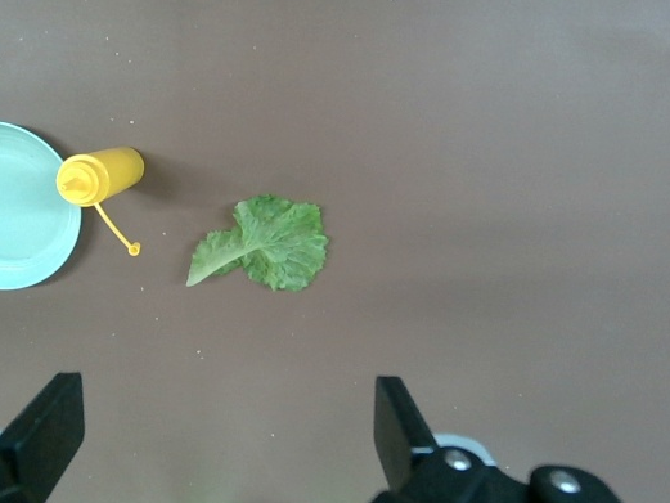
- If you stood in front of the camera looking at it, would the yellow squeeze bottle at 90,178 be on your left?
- No
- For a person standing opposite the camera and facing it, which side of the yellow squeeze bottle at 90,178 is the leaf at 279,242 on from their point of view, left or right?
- Left
